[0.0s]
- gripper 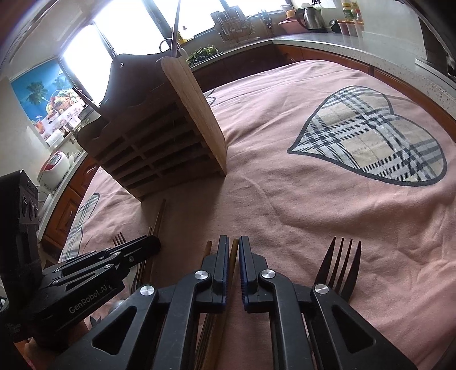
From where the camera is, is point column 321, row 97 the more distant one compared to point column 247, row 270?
Yes.

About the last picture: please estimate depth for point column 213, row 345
Roughly 8.7 centimetres from the viewpoint.

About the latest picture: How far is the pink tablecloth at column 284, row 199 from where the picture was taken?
Roughly 14.4 centimetres from the viewpoint.

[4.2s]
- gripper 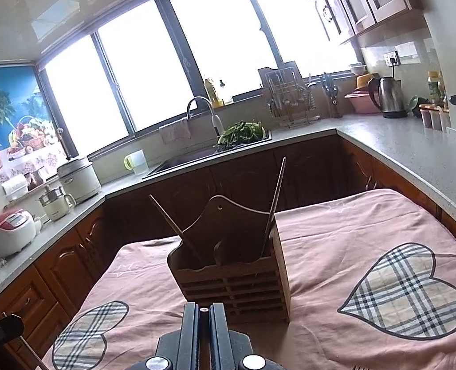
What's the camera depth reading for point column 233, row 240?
37.7 centimetres or so.

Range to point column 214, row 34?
Point column 214, row 34 sits about 195.7 centimetres away.

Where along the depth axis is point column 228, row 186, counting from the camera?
Depth: 151.5 centimetres.

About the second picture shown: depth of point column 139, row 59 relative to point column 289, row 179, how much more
62.6 centimetres behind.

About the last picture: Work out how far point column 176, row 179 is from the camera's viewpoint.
153.5 centimetres, roughly.

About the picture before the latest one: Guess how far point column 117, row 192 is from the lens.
Point column 117, row 192 sits about 27.9 centimetres away.

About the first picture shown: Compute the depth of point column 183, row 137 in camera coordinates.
Approximately 15.7 centimetres.

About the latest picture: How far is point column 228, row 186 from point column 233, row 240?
Around 114.0 centimetres, point to point.

